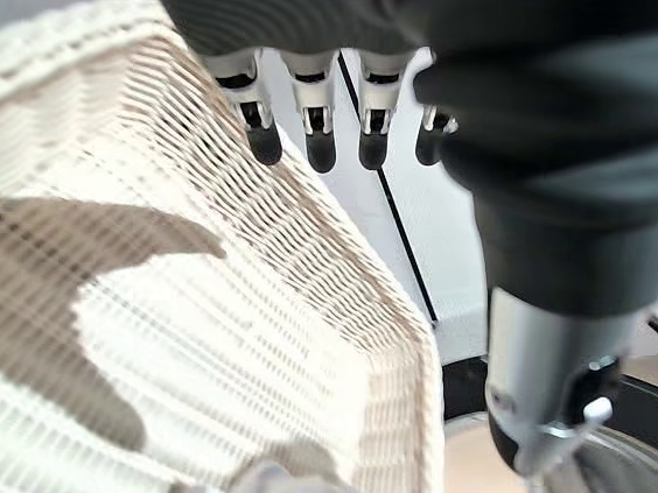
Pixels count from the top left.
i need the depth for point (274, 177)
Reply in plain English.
It's roughly 240 millimeters from the lens.
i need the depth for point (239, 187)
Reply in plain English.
It's roughly 246 millimeters from the lens.
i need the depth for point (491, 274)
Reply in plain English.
It's roughly 72 millimeters from the lens.
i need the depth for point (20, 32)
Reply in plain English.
It's roughly 133 millimeters from the lens.
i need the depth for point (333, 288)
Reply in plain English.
It's roughly 300 millimeters from the lens.
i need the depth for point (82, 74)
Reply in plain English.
It's roughly 153 millimeters from the lens.
